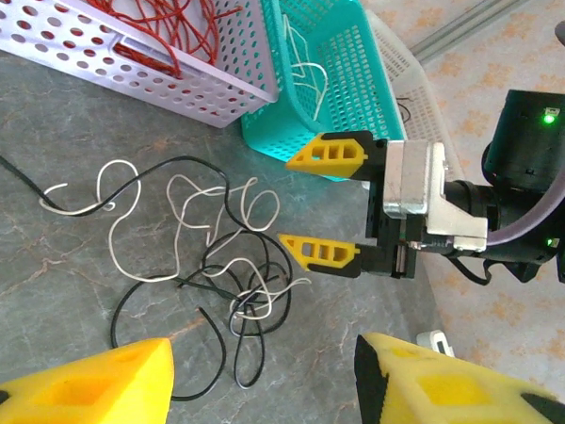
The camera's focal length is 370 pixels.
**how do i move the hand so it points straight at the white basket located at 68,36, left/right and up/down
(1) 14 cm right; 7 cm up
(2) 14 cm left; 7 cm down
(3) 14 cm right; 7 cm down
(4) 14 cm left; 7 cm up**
4

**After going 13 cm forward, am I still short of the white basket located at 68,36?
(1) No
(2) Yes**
2

